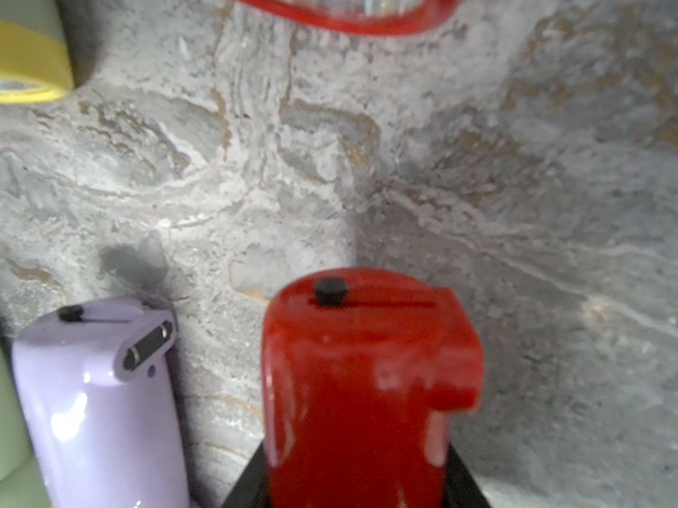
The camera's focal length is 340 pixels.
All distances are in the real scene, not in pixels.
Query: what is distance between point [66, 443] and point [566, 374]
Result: 13.8 cm
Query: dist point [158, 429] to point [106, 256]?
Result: 5.7 cm
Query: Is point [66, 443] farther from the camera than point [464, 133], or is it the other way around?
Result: point [66, 443]
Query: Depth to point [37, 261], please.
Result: 13.7 cm
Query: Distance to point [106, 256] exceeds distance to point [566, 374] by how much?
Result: 4.6 cm
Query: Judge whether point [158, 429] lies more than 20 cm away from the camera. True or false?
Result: false
